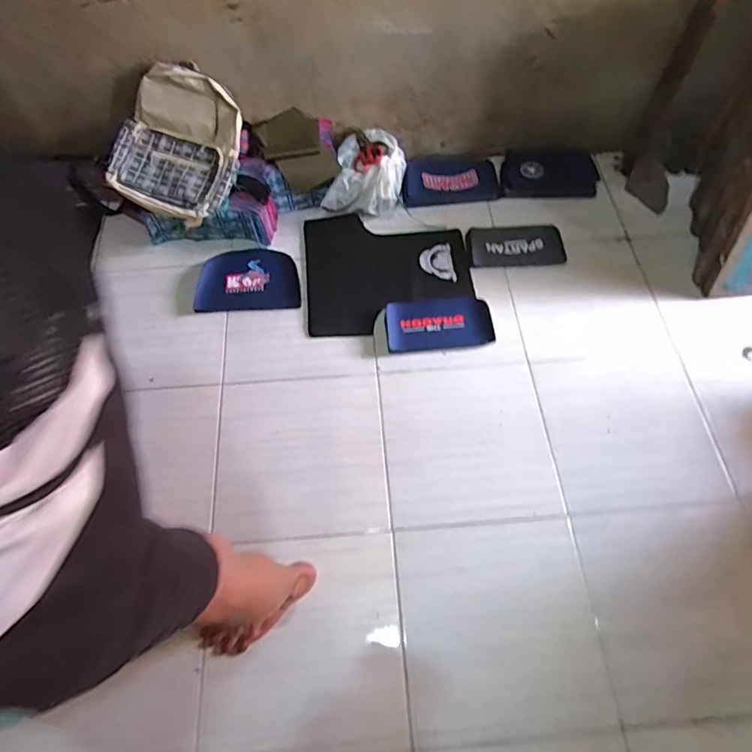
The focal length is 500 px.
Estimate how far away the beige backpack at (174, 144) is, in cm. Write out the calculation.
Opposite edges: (208, 75), (151, 212)
Actual size ≈ 40.6 cm
Apparent size = √((208 - 151)² + (212 - 75)²) = 148 px
Distance = focal length · actual size / apparent size = 500 · 40.6 / 148 = 137.2 cm
